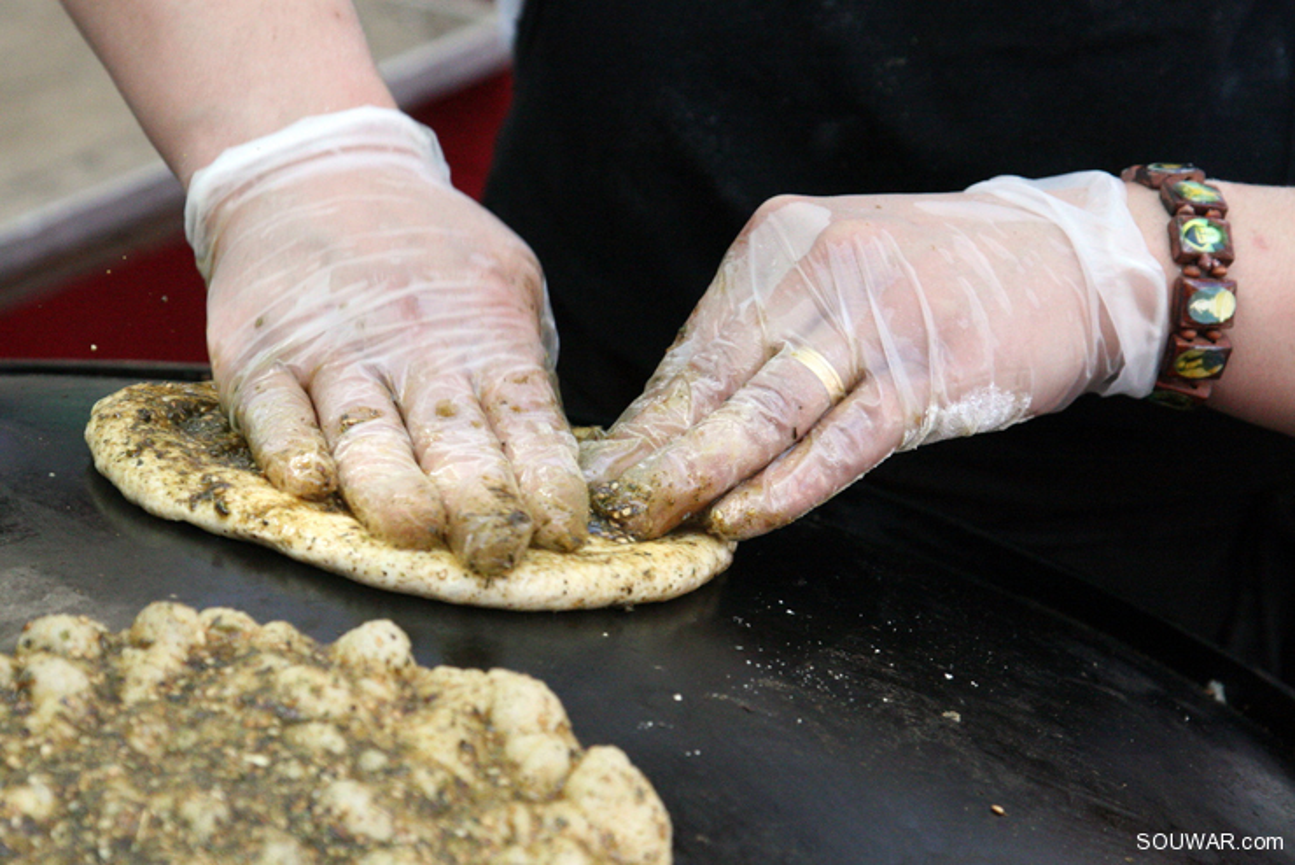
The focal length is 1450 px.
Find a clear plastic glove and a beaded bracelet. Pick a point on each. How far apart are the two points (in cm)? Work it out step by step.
Clear plastic glove: at (881, 345), depth ≈ 45.6 cm
Beaded bracelet: at (1194, 282), depth ≈ 46.7 cm
Offset in the image plane ≈ 10.5 cm
Depth offset = 46.7 - 45.6 = 1.1 cm
Total distance = sqrt(offset in the image plane^2 + depth offset^2) = sqrt(10.5^2 + 1.1^2) = 10.6 cm
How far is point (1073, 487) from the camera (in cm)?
56.9
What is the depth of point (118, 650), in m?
0.342
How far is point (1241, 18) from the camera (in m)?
0.508
